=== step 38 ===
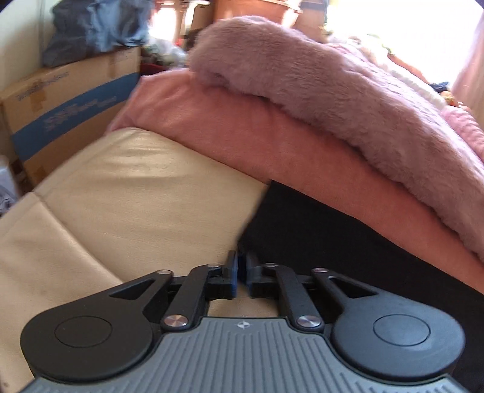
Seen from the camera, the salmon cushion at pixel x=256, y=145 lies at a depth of 0.266 meters.
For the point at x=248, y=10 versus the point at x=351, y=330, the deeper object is the point at x=248, y=10.
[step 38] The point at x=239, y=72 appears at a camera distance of 0.262 meters.
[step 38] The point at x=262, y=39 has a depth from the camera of 0.237 meters.
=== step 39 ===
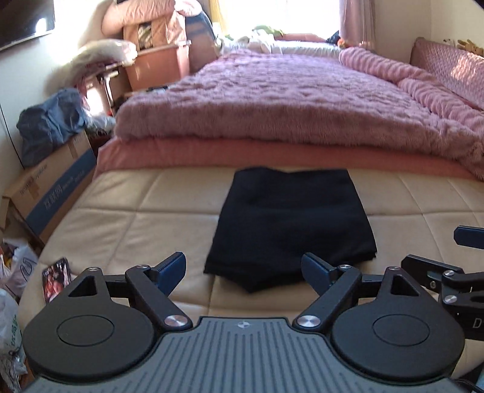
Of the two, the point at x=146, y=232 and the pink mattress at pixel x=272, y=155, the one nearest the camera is the point at x=146, y=232.
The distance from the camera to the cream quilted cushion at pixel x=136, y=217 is 0.431 meters.
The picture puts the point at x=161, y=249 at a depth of 0.372 meters.
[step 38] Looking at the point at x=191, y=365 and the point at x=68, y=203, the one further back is the point at x=68, y=203.
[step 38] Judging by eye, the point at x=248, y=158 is 0.261 meters from the camera.
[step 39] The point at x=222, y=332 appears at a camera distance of 0.056 meters.
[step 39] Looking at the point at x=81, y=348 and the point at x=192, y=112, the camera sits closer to the point at x=81, y=348.
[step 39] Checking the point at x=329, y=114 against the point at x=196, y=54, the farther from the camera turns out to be the point at x=196, y=54.
